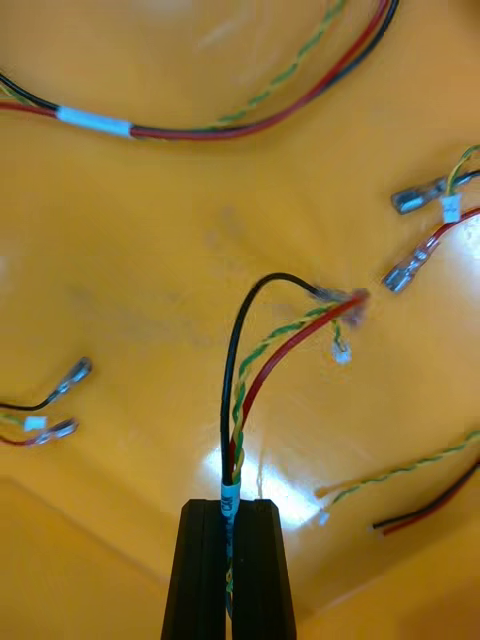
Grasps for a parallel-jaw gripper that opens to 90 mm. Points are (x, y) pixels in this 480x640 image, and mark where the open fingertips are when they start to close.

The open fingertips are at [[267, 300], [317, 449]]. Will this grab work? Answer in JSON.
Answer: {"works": false, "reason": "misses"}

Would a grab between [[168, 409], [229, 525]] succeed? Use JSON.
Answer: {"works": false, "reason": "misses"}

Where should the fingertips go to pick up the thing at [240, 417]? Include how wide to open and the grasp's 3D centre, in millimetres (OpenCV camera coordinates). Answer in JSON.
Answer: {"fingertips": [[204, 399], [267, 383]], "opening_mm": 26, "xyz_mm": [2, 28, 153]}

